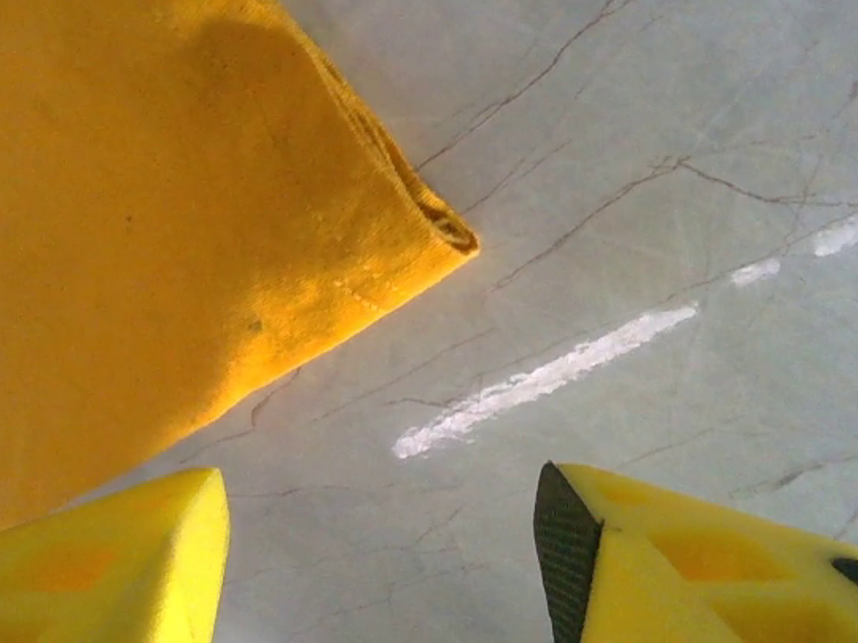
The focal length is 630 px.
Input: Along the gripper's pointing direction, how far is the fingertip plane from the cloth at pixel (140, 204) in centimetres?
Output: 5.5 centimeters
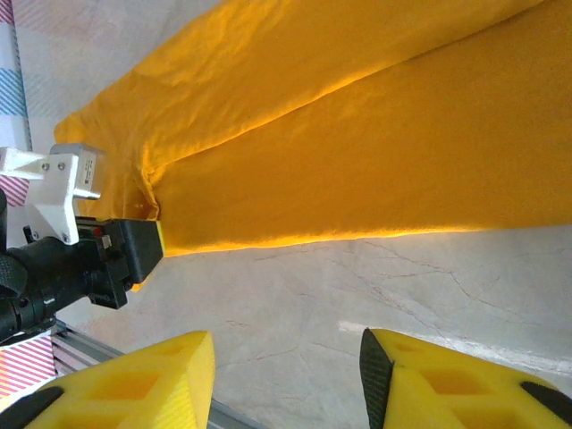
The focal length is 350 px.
Input: Along the gripper's pointing direction, how far is the fingertip plane from the cloth at pixel (287, 122) in centimetres?
Output: 19.3 centimeters
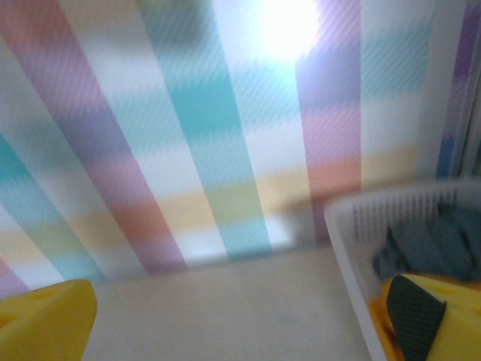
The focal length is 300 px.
Input: Along the gripper's pointing direction, how far is the fingertip plane from the basket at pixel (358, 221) in centimetres?
Output: 33.7 centimeters
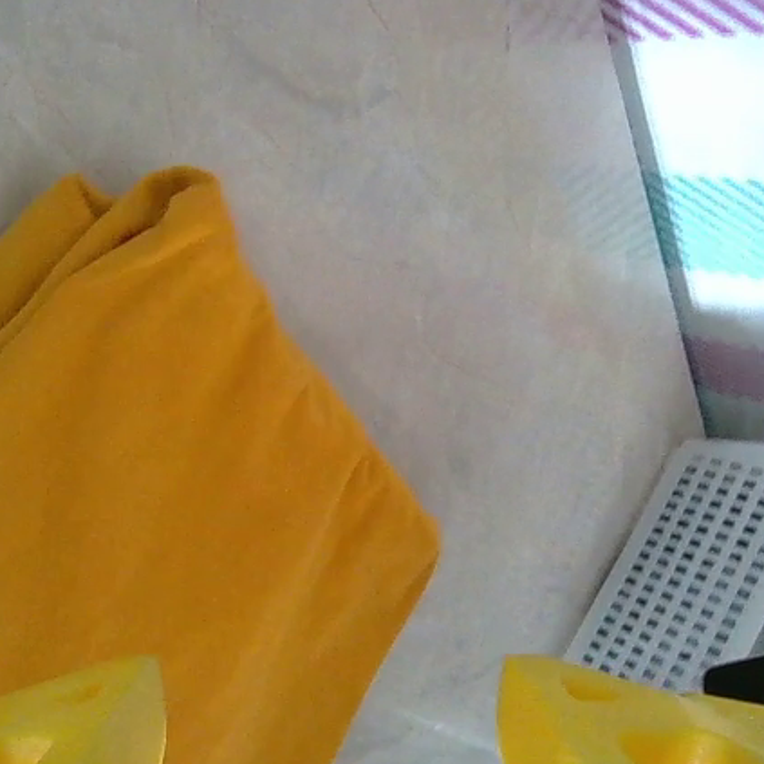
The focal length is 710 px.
Input: Along the gripper's pointing direction, how far is the fingertip plane from the cloth at pixel (93, 466) in centimetres?
Output: 9.9 centimeters
